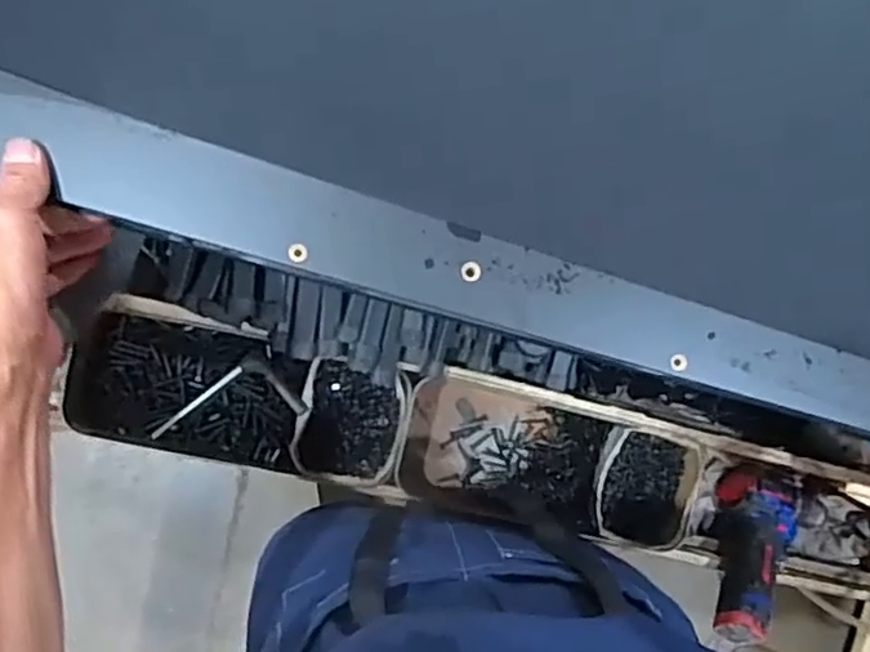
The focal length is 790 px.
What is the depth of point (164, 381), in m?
0.74
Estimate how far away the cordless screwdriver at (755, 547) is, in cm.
89.0
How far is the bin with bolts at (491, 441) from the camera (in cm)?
84.7
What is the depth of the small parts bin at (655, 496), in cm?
85.5
